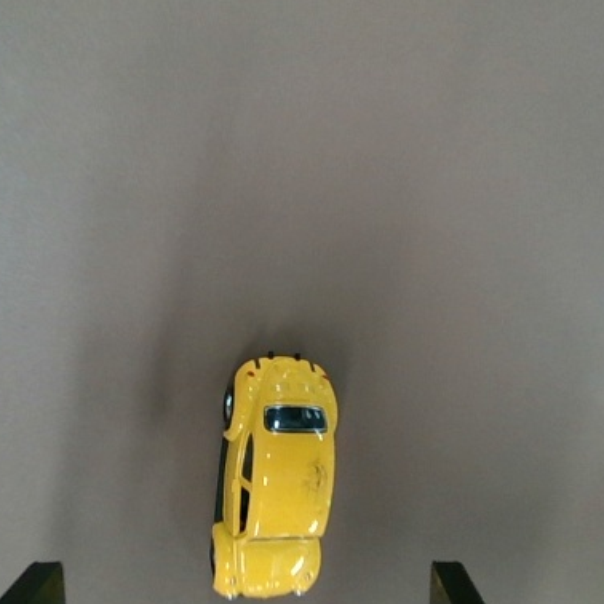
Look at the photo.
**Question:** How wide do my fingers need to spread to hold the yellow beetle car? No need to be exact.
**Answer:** 0.05 metres

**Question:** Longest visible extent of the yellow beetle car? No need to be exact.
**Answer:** 0.10 metres

